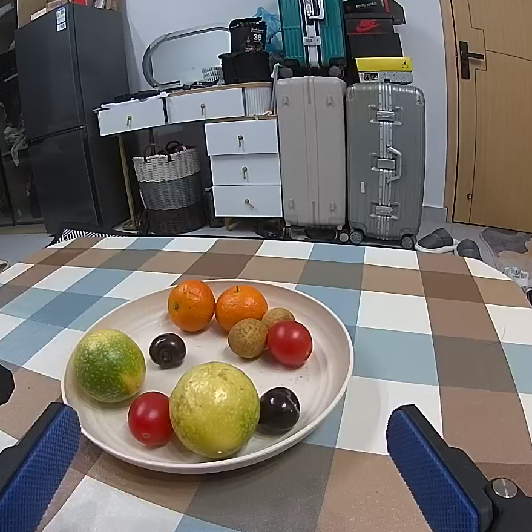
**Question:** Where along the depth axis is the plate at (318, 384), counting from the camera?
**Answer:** 26.4 cm

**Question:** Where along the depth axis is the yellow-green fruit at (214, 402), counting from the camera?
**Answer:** 19.6 cm

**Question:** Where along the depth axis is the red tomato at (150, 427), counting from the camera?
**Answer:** 21.4 cm

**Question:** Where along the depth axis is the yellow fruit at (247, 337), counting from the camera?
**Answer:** 28.5 cm

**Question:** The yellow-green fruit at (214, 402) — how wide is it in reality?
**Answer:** 5.0 cm

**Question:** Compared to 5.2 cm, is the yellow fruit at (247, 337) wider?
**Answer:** no

